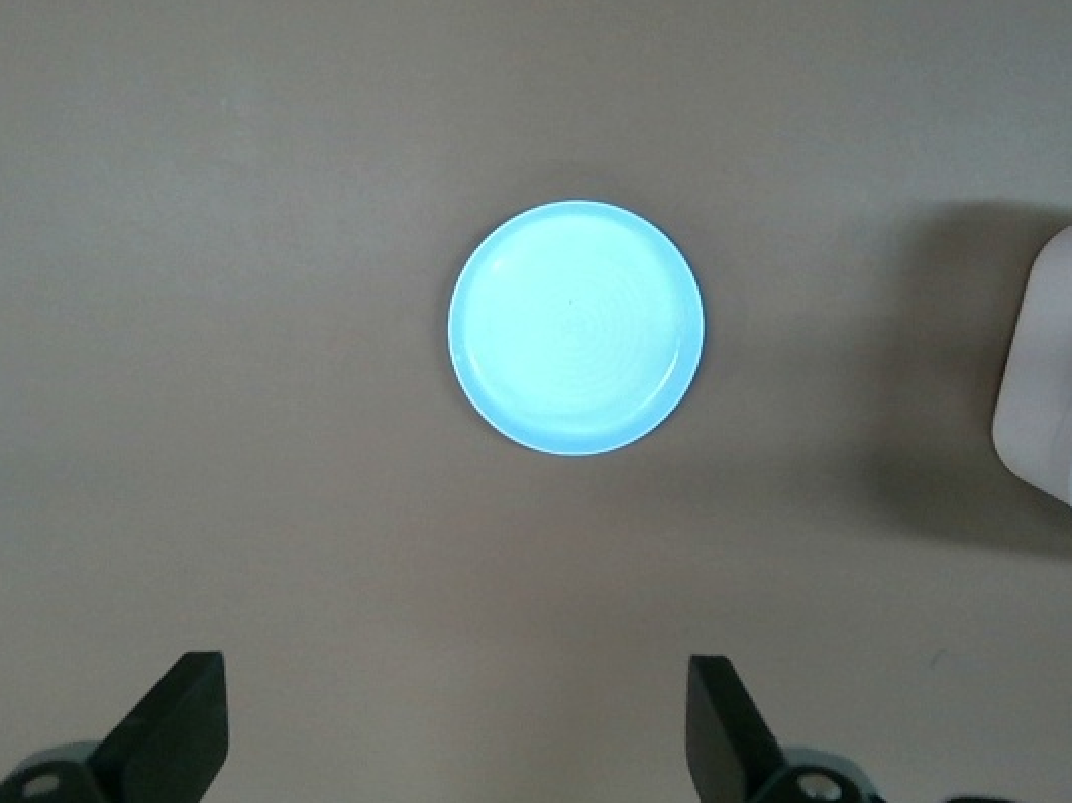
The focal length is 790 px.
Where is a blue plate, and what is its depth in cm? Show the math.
Pixel: (576, 325)
Edge pixels: (449, 327), (705, 327)
Apparent size = 705 - 449 = 256 px
Physical size ≈ 18.8 cm
Depth = focal length · physical size / apparent size = 790 · 18.8 / 256 = 58.0 cm
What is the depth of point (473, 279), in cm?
58.0
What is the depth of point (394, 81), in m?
0.568
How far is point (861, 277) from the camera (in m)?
0.577
